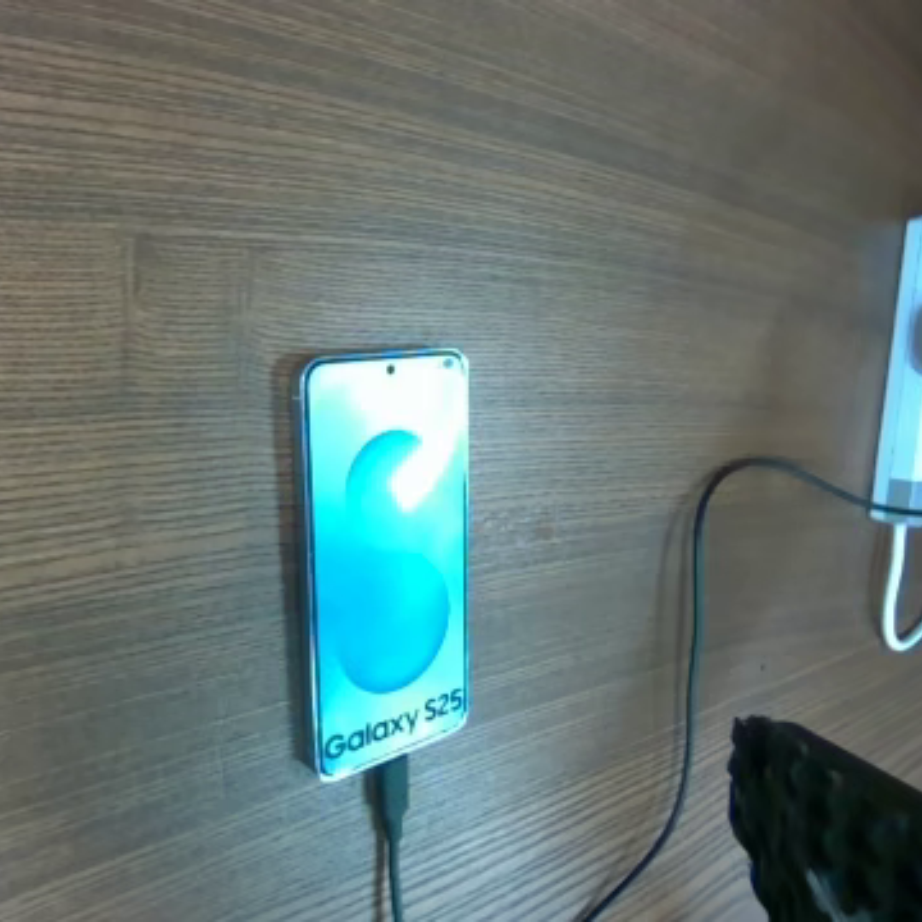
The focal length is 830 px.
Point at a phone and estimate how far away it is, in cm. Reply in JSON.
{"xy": [380, 400], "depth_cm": 27.6}
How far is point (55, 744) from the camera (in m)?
0.232
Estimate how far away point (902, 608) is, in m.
0.616
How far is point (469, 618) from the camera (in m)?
0.329
